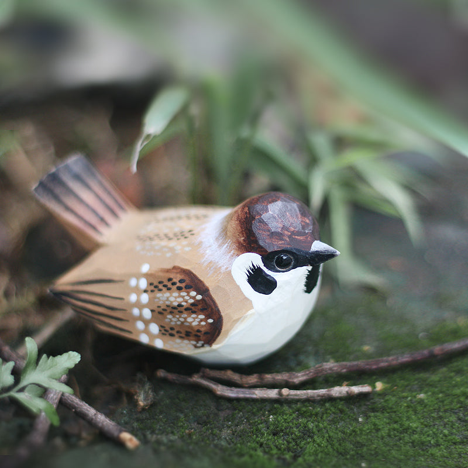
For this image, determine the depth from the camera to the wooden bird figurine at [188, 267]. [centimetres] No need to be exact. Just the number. 20
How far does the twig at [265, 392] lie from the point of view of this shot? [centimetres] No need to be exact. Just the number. 21
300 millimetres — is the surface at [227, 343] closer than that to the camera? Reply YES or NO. YES
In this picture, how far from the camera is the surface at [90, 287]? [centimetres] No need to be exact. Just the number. 21
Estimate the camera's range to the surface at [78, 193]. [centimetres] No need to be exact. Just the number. 23
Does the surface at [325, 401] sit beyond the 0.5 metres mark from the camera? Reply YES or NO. NO
